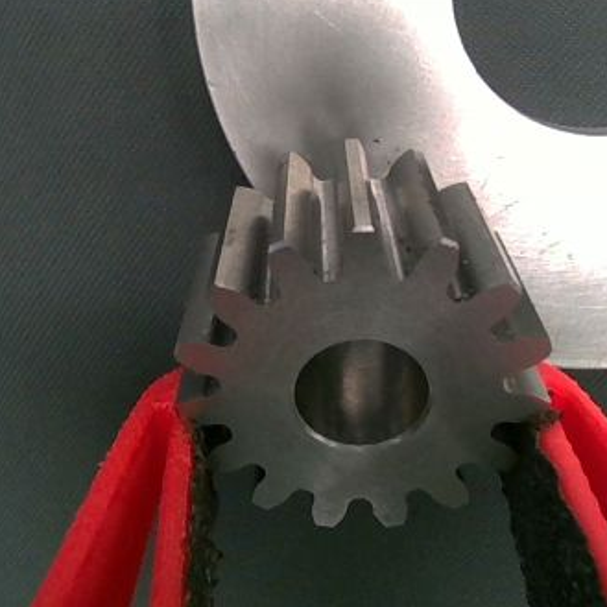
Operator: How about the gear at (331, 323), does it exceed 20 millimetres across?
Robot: Yes.
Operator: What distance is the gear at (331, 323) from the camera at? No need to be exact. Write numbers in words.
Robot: Seventy-five millimetres.
